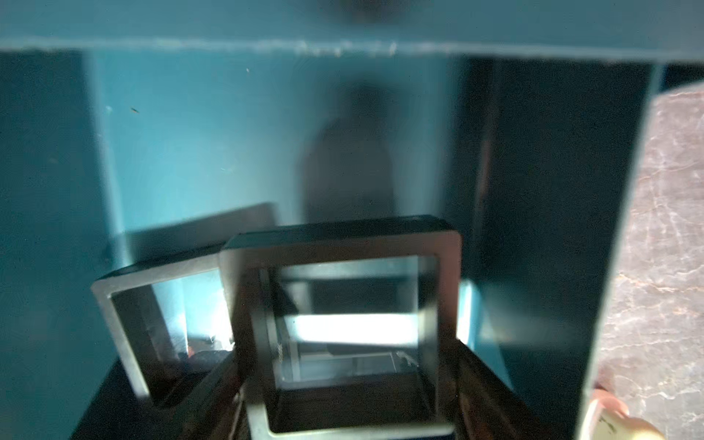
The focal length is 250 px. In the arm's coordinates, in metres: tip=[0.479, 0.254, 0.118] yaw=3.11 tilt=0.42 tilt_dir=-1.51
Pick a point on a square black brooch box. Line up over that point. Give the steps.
Square black brooch box: at (342, 240)
Where the gripper would land: (351, 323)
Gap right in the image ≈ -0.001 m
Gap up in the image ≈ 0.045 m
Image right, in the arm's axes = (cos(yaw), sin(yaw)) = (cos(3.11), sin(3.11)) = (-1.000, 0.032)
Image up, in the arm's axes = (-sin(yaw), cos(yaw)) = (-0.032, -1.000)
Move = gap right × image right + gap up × image up = -0.001 × (-1.000, 0.032) + 0.045 × (-0.032, -1.000) = (0.000, -0.045) m
Goal = tip + move = (0.479, 0.254) + (0.000, -0.045) = (0.479, 0.209) m
Length of the move = √(0.000² + (-0.045)²) = 0.045 m
Lined up to begin with (within 0.02 m)? 0.045 ≥ 0.02, so no
